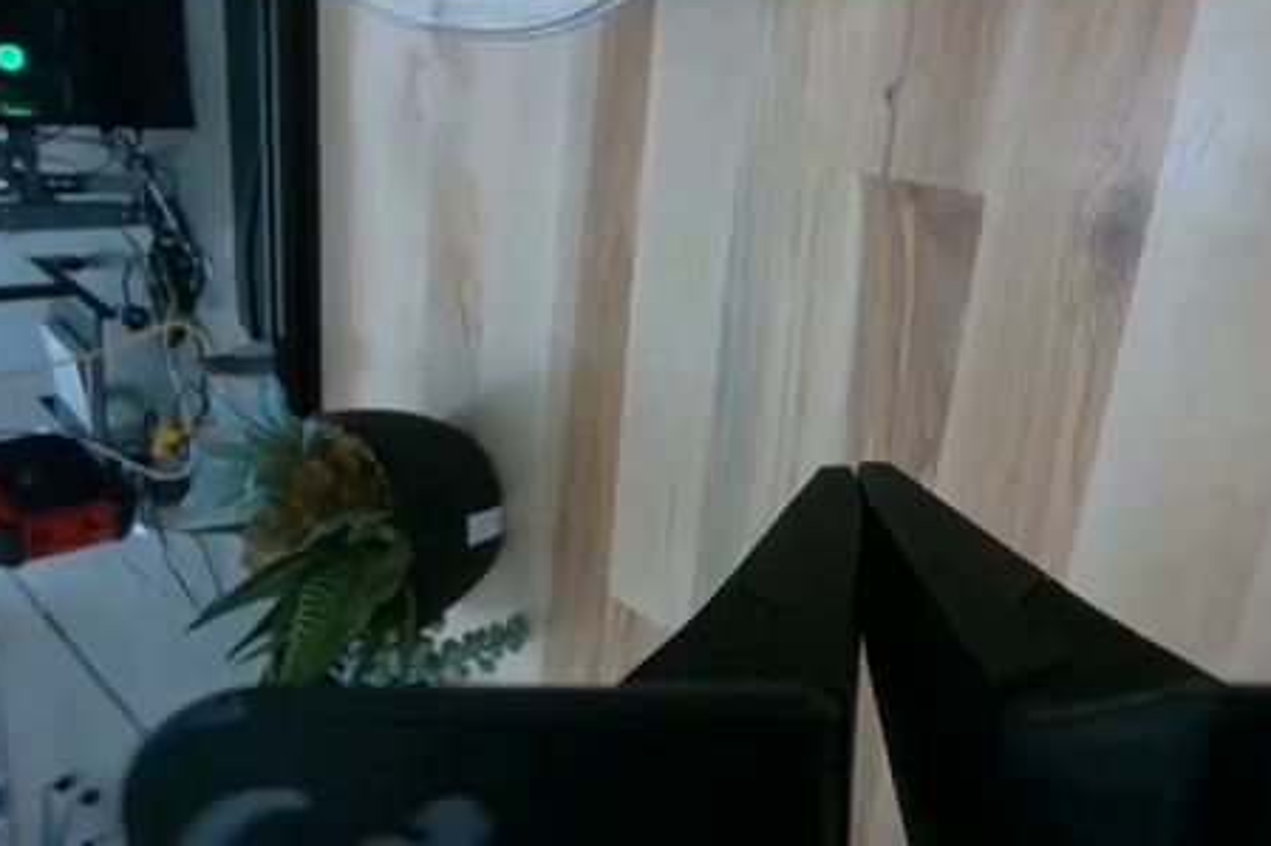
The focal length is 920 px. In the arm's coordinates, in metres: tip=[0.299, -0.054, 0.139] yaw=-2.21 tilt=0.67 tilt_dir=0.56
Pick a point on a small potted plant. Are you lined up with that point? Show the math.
Small potted plant: pixel (355, 493)
Spot straight below the gripper: (1164, 359)
Gap right in the picture: about -0.268 m
Gap up in the picture: about -0.065 m
Picture right, in the arm's axes = (cos(yaw), sin(yaw)) = (cos(-2.21), sin(-2.21)) = (-0.597, -0.803)
Picture up, in the arm's axes = (-sin(yaw), cos(yaw)) = (0.803, -0.597)
Move = gap right * picture right + gap up * picture up = -0.268 * (-0.597, -0.803) + (-0.065) * (0.803, -0.597) = (0.108, 0.254) m
Target = tip + move = (0.299, -0.054) + (0.108, 0.254) = (0.407, 0.200) m
Length of the move = sqrt(0.108^2 + 0.254^2) = 0.276 m
Lined up (within 0.02 m)? 0.276 >= 0.02, so no
